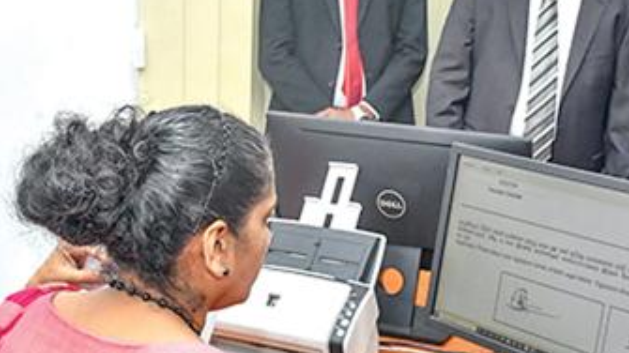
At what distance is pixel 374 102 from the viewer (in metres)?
3.45

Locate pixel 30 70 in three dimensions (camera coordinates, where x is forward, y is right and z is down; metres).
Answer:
(3.34, -0.87, -0.32)

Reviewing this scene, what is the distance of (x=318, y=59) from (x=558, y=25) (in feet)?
2.55

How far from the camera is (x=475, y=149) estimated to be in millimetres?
1704

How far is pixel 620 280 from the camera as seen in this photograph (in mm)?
1492

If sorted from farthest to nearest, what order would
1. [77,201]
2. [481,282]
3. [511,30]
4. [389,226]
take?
[511,30] → [389,226] → [481,282] → [77,201]

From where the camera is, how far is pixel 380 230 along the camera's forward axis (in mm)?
2024

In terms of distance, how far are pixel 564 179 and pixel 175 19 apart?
2088mm

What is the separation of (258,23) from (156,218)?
2410 millimetres

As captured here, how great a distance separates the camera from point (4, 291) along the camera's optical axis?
344 cm

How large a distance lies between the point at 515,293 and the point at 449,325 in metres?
0.15

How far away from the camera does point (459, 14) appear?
3.19 metres

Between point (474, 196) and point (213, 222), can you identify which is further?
point (474, 196)

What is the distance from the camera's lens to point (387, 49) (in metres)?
3.52

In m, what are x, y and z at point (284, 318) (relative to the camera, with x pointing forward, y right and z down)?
(1.78, -0.05, 0.24)

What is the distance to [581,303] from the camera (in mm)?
1541

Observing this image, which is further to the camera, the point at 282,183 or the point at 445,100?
the point at 445,100

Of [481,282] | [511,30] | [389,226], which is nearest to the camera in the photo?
[481,282]

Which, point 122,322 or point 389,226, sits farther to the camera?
point 389,226

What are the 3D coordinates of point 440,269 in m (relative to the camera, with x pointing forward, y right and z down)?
(1.75, 0.21, 0.15)

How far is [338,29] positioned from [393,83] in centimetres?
25

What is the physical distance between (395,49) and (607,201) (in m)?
2.10

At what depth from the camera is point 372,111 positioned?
133 inches
